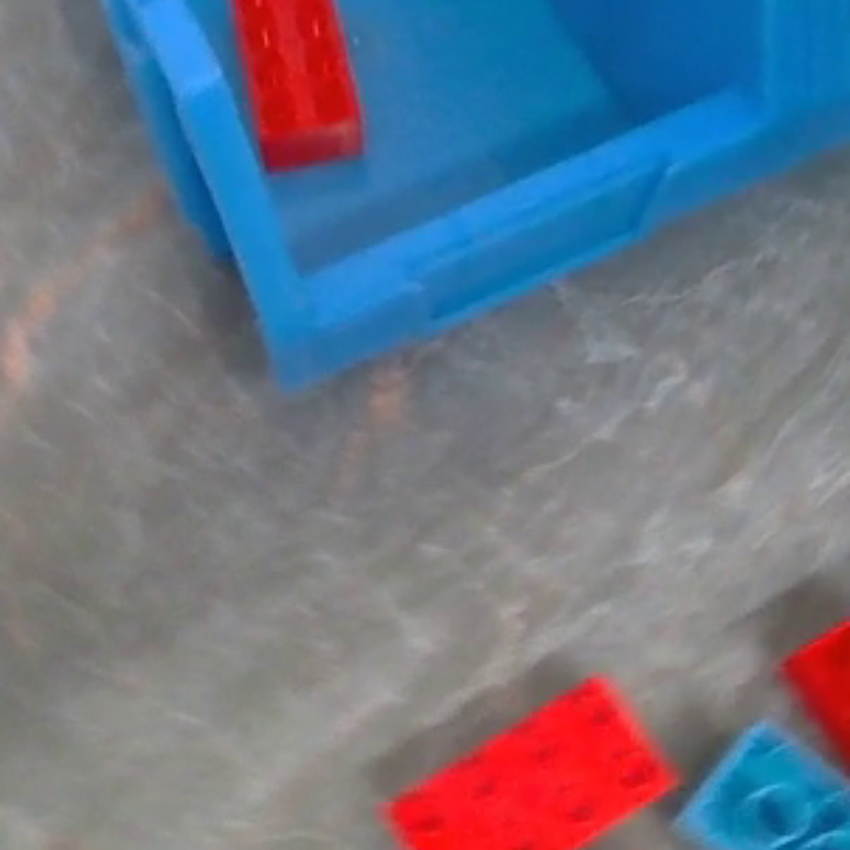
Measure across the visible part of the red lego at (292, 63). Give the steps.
Real span ≈ 3.1 cm
Endpoints: (247, 73), (346, 53)
Apparent span = √((346 − 247)² + (73 − 53)²) = 101 px
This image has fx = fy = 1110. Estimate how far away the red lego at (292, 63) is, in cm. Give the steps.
Depth = focal length × real span / apparent span = 1110 × 3.1 / 101 = 34.1 cm
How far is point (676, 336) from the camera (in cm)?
32.5
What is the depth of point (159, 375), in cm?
33.1
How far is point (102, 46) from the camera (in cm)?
37.3
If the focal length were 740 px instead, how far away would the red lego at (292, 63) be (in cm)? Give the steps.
Depth = focal length × real span / apparent span = 740 × 3.1 / 101 = 22.7 cm
